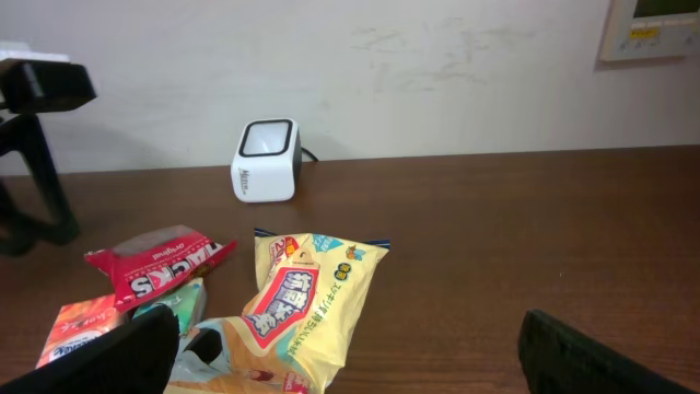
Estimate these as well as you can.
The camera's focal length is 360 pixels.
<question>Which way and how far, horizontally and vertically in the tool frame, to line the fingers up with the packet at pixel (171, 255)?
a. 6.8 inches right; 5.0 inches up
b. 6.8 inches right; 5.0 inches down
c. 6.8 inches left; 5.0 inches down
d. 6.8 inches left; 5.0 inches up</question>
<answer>c.</answer>
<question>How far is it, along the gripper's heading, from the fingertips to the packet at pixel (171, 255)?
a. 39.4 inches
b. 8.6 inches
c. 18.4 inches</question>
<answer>b.</answer>
